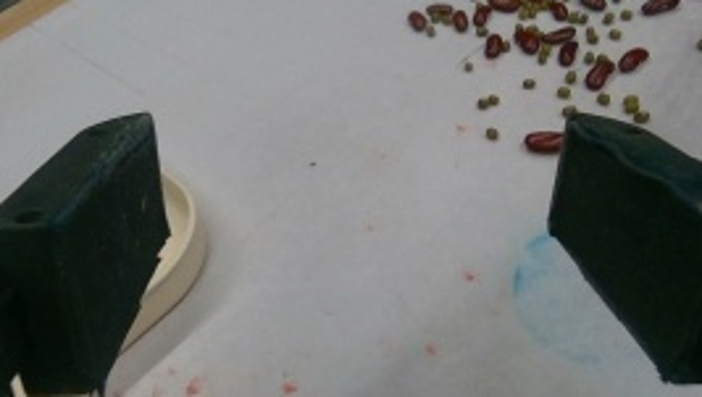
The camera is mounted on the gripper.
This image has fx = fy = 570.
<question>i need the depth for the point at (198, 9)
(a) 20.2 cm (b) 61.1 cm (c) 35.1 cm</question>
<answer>c</answer>
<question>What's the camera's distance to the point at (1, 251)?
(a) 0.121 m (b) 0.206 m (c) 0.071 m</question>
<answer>c</answer>
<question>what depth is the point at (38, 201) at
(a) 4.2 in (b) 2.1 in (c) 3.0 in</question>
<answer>c</answer>
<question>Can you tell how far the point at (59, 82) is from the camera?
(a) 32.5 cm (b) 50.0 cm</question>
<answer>a</answer>
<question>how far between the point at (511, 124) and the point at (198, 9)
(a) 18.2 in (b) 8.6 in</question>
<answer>b</answer>
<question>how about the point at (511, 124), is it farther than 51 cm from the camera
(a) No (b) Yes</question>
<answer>a</answer>
